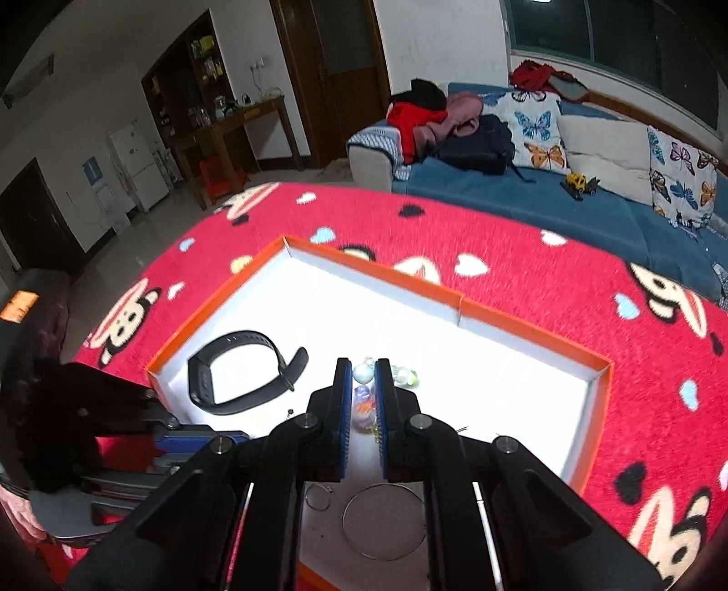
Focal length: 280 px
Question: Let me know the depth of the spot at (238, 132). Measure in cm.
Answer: 231.6 centimetres

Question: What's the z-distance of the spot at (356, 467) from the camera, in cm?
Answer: 14.2 centimetres

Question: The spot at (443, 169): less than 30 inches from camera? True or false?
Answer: false

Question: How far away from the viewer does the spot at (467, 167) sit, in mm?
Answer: 1081 millimetres

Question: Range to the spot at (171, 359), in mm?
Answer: 201 millimetres

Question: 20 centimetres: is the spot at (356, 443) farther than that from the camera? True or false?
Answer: false

